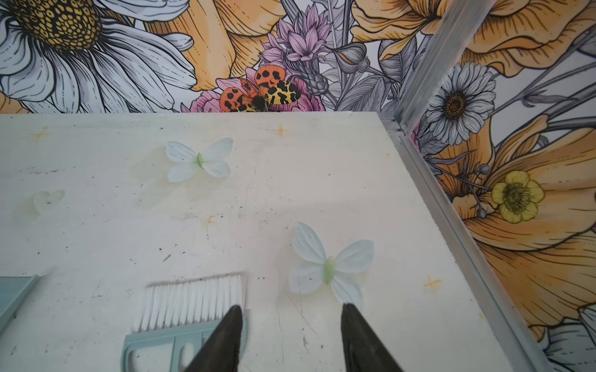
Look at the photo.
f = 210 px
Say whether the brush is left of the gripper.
Yep
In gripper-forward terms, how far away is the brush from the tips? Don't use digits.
Eighty millimetres
